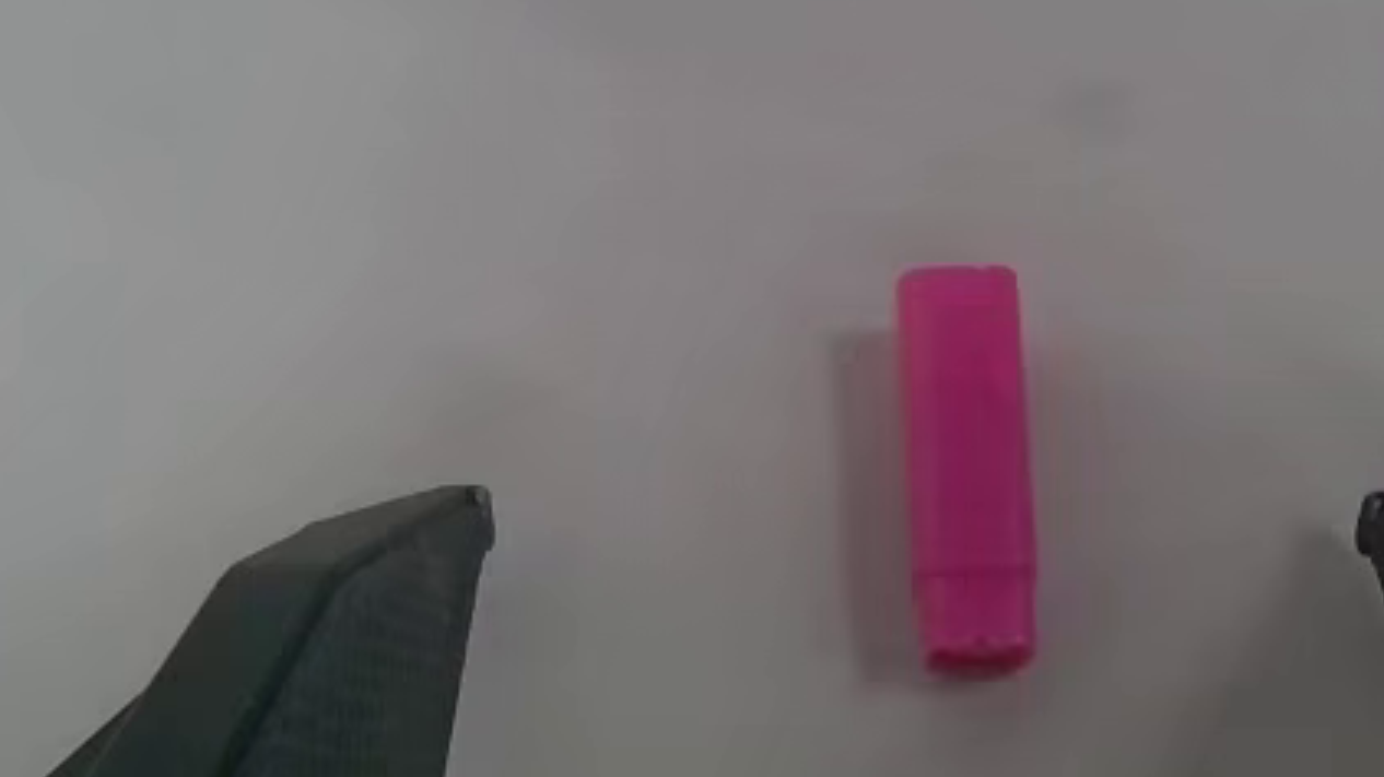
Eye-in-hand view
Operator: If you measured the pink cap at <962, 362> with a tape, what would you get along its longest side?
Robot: 3.3 centimeters
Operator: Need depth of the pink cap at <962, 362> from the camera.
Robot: 10.5 centimeters
